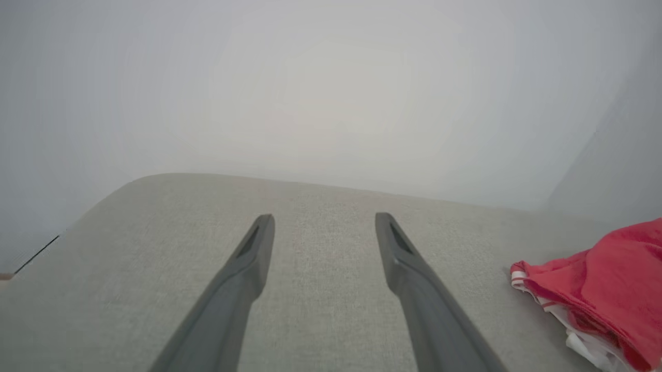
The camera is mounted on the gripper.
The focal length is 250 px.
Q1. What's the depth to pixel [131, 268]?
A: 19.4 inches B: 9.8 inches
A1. B

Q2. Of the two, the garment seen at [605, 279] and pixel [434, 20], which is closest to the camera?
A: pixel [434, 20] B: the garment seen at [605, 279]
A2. B

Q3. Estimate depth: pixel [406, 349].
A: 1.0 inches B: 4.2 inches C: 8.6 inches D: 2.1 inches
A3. C

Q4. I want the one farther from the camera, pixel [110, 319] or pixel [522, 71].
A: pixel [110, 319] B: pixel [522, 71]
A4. B

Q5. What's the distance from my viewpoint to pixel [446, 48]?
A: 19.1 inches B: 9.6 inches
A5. A

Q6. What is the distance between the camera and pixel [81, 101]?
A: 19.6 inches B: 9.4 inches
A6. A

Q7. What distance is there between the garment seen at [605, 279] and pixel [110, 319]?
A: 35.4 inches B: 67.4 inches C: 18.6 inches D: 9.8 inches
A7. C

